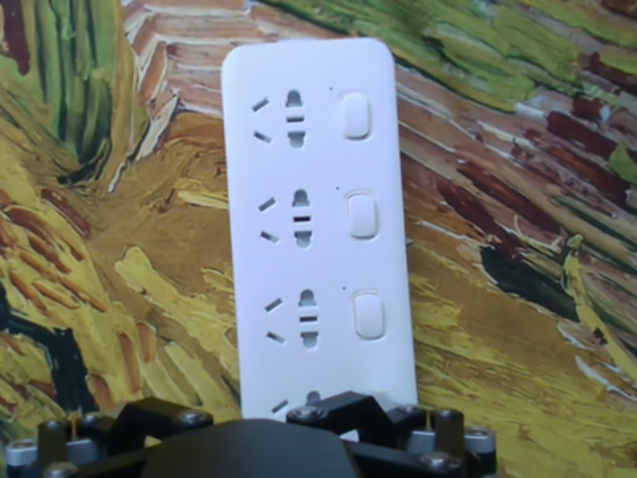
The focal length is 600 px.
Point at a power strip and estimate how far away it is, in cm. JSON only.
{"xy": [311, 227], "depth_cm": 25.0}
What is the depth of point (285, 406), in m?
0.250
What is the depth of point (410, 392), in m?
0.250
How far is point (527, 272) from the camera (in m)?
0.280
